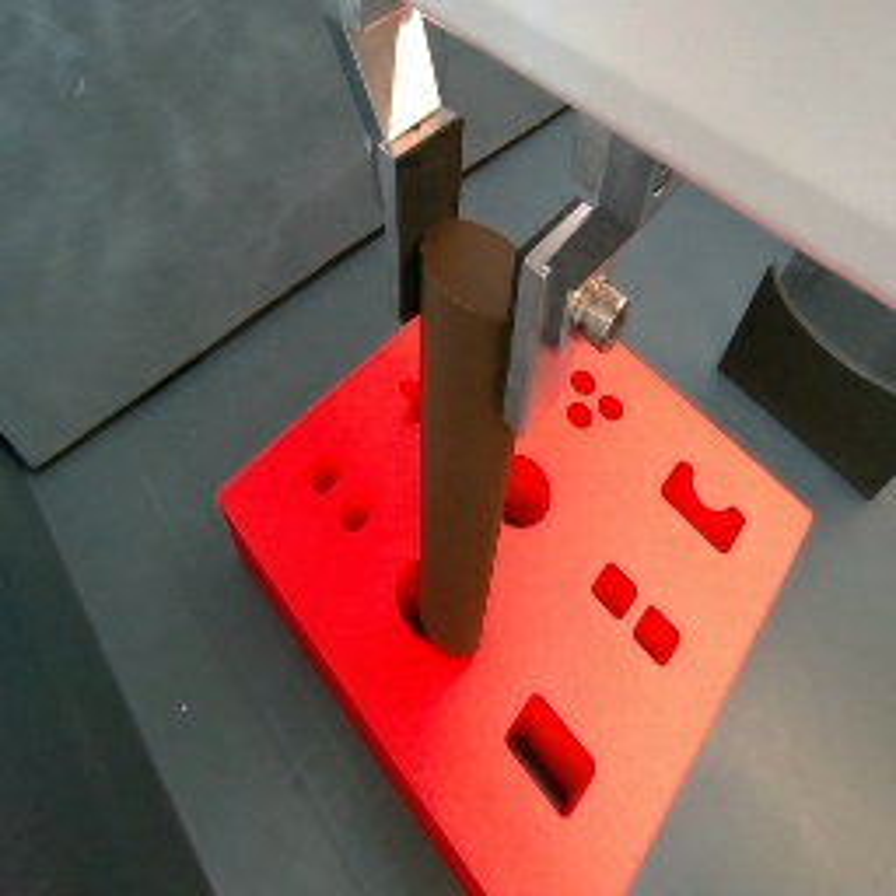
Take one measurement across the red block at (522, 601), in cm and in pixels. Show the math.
Actual size ≈ 23.2 cm
Opposite edges: (368, 740), (714, 430)
Size in the image = sqrt((714 - 368)^2 + (740 - 430)^2) = 465 px
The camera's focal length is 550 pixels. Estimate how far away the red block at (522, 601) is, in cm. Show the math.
Depth = focal length * actual size / size in the image = 550 * 23.2 / 465 = 27.4 cm
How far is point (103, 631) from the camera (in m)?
0.300
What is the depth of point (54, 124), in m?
0.327
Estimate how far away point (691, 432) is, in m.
0.318
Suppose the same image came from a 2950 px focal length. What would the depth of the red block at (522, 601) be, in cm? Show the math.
Depth = focal length * actual size / size in the image = 2950 * 23.2 / 465 = 147.2 cm
